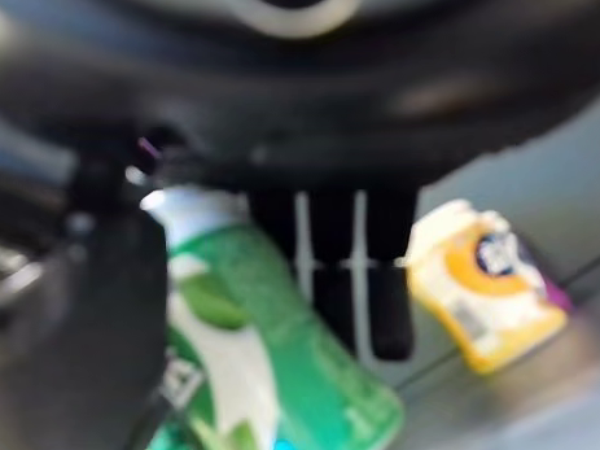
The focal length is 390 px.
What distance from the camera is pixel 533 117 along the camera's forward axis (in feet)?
0.195

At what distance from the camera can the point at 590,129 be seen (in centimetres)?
26.0

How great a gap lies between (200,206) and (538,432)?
0.325 feet

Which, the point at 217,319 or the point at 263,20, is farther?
the point at 217,319

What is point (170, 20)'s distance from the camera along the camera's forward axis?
0.048 meters

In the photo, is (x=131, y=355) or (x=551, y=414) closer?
(x=131, y=355)

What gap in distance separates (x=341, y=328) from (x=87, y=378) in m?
0.065

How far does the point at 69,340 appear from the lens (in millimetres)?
59

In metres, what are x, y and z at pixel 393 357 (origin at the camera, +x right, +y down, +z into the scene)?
(0.028, 0.039, 0.111)

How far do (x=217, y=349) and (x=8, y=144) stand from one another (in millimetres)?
54

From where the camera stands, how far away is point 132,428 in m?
0.073

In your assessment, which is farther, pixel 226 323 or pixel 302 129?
pixel 226 323

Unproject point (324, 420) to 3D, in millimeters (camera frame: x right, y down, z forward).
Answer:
(5, 43, 81)

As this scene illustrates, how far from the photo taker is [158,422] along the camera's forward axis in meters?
0.079

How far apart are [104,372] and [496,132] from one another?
0.074 metres

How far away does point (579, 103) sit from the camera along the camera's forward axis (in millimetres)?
115

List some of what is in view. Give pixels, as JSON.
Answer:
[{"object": "yellow pack", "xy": [485, 283]}]

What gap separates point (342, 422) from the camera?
8.2 cm
